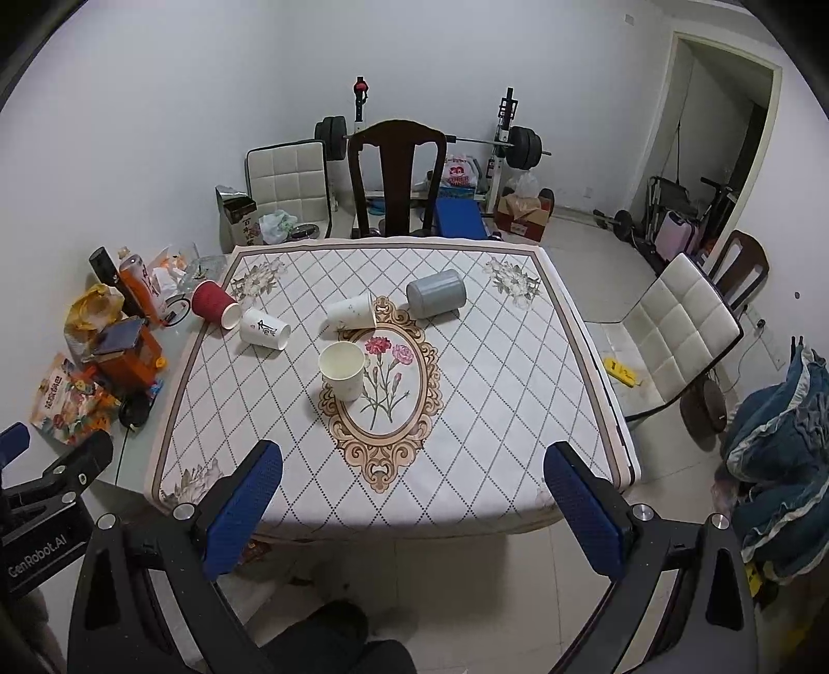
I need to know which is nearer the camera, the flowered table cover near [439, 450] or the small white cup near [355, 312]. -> flowered table cover
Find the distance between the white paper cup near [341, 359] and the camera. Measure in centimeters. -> 48.7
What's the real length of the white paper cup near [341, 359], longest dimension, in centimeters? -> 9.9
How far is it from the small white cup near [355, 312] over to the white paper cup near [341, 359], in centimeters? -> 12.7
